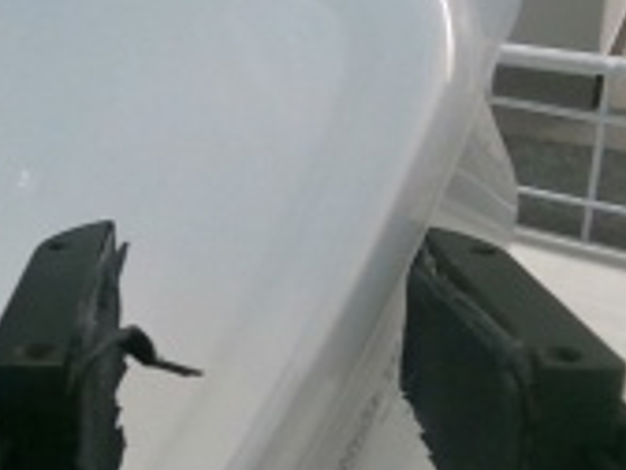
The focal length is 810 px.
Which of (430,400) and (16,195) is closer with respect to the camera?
(430,400)

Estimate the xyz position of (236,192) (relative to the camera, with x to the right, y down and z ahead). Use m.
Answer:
(-0.012, -0.007, 0.129)

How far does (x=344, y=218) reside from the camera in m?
0.11

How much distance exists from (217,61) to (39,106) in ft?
0.14

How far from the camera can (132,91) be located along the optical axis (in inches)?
6.13

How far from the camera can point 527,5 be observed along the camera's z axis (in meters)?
1.66

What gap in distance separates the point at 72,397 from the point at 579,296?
0.16m

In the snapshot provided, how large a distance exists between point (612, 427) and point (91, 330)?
0.05m

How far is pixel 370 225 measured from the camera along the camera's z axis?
0.357 feet

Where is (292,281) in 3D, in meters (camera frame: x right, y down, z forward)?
(-0.003, 0.006, 0.113)

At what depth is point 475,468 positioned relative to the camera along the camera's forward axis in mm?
84

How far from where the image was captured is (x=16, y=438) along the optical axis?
0.07 meters

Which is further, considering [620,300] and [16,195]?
[620,300]

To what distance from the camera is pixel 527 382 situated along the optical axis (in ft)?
0.24

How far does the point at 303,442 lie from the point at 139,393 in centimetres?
2.7

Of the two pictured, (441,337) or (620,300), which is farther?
(620,300)

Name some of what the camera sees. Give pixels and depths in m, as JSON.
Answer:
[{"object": "container", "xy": [154, 173], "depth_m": 0.142}]

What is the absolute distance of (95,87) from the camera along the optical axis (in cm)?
15.9
